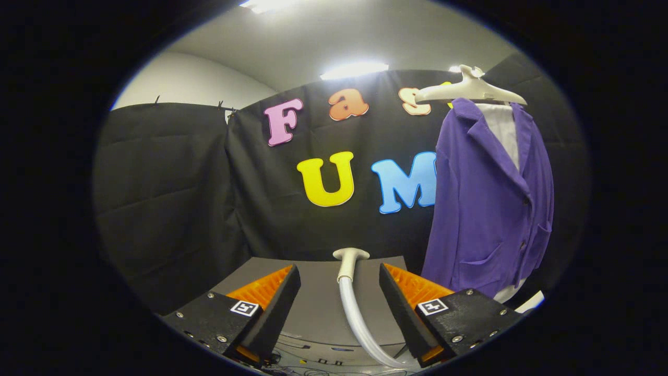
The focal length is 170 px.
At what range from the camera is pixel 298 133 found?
897mm

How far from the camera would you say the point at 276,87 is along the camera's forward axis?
2.12 metres

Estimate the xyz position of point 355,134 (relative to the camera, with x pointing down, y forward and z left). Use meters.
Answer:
(-0.373, 0.868, -0.091)

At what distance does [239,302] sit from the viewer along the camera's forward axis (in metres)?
0.07

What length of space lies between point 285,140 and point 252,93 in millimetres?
1434

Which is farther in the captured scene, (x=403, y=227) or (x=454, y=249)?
(x=403, y=227)

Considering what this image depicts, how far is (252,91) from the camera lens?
1521 mm

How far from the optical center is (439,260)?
31.1 centimetres

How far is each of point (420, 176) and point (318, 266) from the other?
677 mm

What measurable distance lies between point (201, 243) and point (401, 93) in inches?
56.70

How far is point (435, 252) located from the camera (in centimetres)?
33.0

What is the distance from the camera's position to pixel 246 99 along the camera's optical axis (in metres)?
1.41

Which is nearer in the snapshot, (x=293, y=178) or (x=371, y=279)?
(x=371, y=279)

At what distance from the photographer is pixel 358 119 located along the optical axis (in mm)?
856

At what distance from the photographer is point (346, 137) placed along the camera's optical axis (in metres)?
0.88

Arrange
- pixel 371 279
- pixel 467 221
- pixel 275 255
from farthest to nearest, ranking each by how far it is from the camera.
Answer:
pixel 275 255 > pixel 371 279 > pixel 467 221

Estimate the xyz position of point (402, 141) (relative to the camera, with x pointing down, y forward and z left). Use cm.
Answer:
(-31.6, 80.8, -33.2)

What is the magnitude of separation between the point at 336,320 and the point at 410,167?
2.644 feet

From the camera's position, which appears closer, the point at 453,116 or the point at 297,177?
the point at 453,116

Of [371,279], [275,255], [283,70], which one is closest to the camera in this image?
[371,279]

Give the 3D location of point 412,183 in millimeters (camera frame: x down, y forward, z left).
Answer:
(-68, 806, -375)

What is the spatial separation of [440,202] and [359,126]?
0.71m

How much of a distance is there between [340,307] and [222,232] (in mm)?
799
